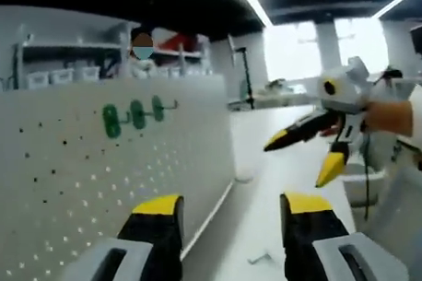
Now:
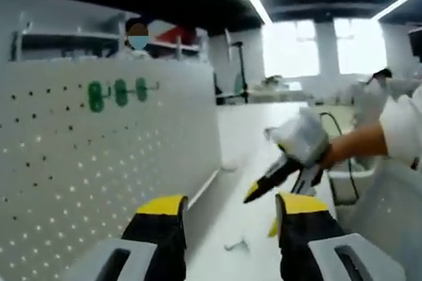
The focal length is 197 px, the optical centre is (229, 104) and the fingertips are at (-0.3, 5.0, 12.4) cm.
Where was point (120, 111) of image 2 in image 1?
[137, 134]
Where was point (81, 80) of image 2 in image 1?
[96, 105]
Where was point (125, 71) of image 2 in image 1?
[139, 90]
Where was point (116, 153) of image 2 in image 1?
[135, 175]
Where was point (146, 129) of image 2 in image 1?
[164, 150]
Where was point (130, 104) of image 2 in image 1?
[148, 126]
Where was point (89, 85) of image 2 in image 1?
[104, 108]
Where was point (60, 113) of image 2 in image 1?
[74, 140]
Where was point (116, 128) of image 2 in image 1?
[134, 151]
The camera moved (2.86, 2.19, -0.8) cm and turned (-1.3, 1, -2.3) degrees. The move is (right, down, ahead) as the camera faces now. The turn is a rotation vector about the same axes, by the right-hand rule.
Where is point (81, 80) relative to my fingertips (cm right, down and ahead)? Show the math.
Match in image 1: (96, 105)
Lens distortion: too large to triangulate
Depth by eye ≈ 21.2 cm
Right of the camera ≈ -20.3 cm
Down from the camera ≈ -3.3 cm
From the fingertips = (right, down, depth) - fingertips = (-20.3, -3.3, 21.2) - (-0.3, 5.0, 12.4) = (-20.0, -8.3, 8.8) cm
Is that point where the fingertips would close? no
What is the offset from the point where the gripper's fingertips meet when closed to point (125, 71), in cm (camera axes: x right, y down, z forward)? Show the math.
Match in image 1: (139, 90)
Lens distortion: too large to triangulate
Depth by eye ≈ 29.7 cm
Right of the camera ≈ -17.6 cm
Down from the camera ≈ -5.6 cm
From the fingertips = (right, down, depth) - fingertips = (-17.6, -5.6, 29.7) - (-0.3, 5.0, 12.4) = (-17.3, -10.6, 17.3) cm
Is that point where the fingertips would close? no
